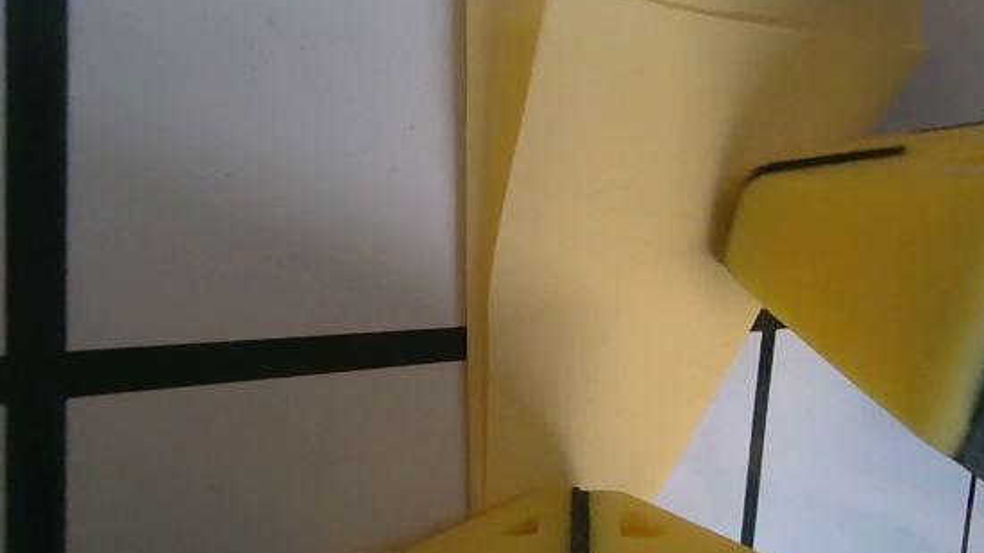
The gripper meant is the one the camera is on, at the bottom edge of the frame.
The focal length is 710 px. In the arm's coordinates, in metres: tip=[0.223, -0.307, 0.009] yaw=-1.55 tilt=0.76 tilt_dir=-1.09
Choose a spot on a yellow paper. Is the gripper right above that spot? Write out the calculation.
Yellow paper: pixel (653, 108)
Spot straight below the gripper: (564, 518)
Error right in the picture ≈ 0.013 m
Error up in the picture ≈ 0.055 m
Picture right, in the arm's axes = (cos(yaw), sin(yaw)) = (cos(-1.55), sin(-1.55)) = (0.021, -1.000)
Picture up, in the arm's axes = (-sin(yaw), cos(yaw)) = (1.000, 0.021)
Move = error right · picture right + error up · picture up = 0.013 · (0.021, -1.000) + 0.055 · (1.000, 0.021) = (0.055, -0.012) m
Target = tip + move = (0.223, -0.307) + (0.055, -0.012) = (0.278, -0.319) m
Distance to move = √(0.055² + (-0.012)²) = 0.056 m
Lined up (within 0.02 m)? 0.056 ≥ 0.02, so no
